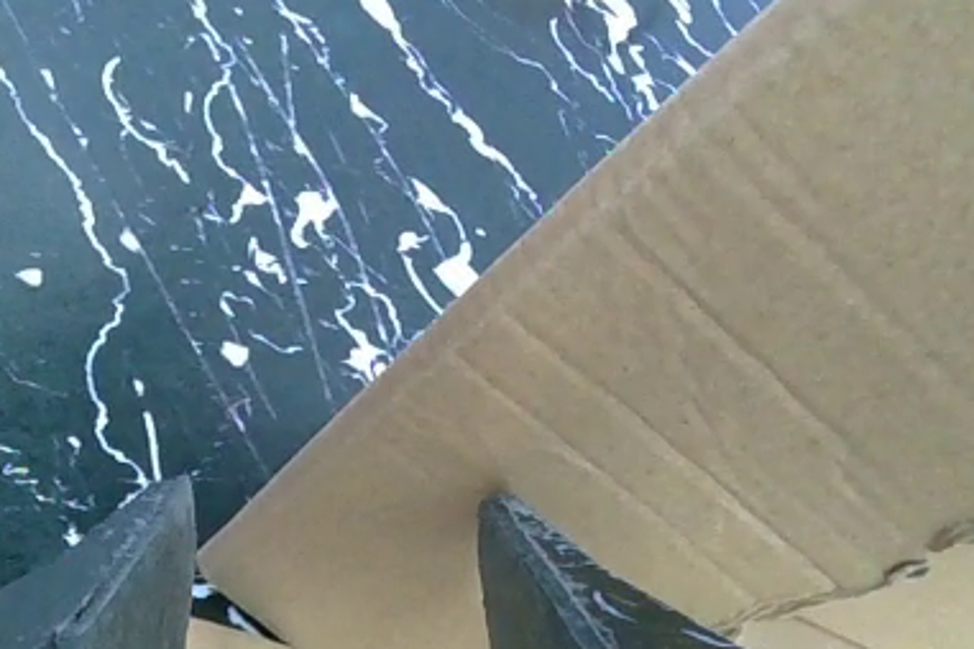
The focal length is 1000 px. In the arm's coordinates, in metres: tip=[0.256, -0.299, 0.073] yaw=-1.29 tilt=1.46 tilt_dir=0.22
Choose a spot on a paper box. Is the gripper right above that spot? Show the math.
Paper box: at (811, 279)
Going straight down, the gripper lands at: (187, 642)
Gap right in the picture ≈ 0.027 m
Gap up in the picture ≈ 0.009 m
Picture right, in the arm's axes = (cos(yaw), sin(yaw)) = (cos(-1.29), sin(-1.29)) = (0.277, -0.961)
Picture up, in the arm's axes = (-sin(yaw), cos(yaw)) = (0.961, 0.277)
Move = gap right × picture right + gap up × picture up = 0.027 × (0.277, -0.961) + 0.009 × (0.961, 0.277) = (0.016, -0.023) m
Target = tip + move = (0.256, -0.299) + (0.016, -0.023) = (0.272, -0.322) m
Length of the move = √(0.016² + (-0.023)²) = 0.028 m
Lined up (within 0.02 m)? 0.028 ≥ 0.02, so no
